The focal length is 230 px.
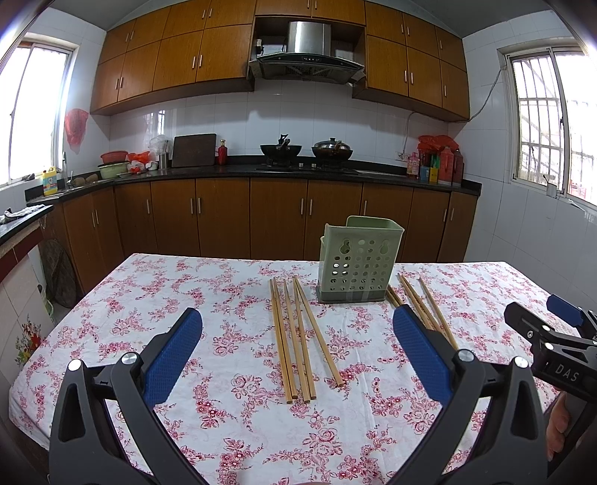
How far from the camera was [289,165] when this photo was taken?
1659 millimetres

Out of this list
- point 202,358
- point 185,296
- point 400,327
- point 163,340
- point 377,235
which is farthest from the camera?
point 185,296

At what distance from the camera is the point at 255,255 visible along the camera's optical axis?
5.386 ft

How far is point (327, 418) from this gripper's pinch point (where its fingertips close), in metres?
0.166

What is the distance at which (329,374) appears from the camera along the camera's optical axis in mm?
251

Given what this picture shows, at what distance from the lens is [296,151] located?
161.2 centimetres

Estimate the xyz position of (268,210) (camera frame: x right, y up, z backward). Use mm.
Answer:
(-194, 216, -1526)

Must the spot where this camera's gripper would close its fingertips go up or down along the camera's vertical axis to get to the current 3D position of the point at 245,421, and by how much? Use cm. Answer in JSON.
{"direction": "down", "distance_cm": 15.0}

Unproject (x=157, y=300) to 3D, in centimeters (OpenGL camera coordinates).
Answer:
(-25.4, -10.6, -35.1)

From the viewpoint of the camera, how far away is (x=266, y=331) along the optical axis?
320mm

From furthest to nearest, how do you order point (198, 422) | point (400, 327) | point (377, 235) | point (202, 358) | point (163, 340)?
point (377, 235), point (202, 358), point (198, 422), point (400, 327), point (163, 340)

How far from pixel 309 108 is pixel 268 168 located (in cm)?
76.9

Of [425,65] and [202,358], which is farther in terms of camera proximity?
[425,65]

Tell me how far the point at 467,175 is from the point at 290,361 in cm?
232.5

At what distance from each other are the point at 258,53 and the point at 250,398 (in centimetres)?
231.5

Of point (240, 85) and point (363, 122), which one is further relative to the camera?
point (363, 122)

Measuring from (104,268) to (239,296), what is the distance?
5.327 feet

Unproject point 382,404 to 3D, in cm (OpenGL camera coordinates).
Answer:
(9.7, -18.6, -20.2)

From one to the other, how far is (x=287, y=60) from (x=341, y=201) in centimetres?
111.7

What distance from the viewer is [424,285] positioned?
1.490ft

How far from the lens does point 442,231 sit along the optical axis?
65.56 inches

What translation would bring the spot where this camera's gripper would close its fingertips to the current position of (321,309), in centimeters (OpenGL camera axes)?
(4.0, -7.9, -24.9)

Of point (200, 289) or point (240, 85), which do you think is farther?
point (240, 85)

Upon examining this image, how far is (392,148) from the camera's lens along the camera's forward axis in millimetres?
1959

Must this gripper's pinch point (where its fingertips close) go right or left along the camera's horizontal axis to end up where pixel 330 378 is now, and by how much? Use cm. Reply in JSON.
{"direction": "right", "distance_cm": 4.0}

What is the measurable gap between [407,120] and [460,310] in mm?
2149

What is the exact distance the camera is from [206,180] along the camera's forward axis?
1416 mm
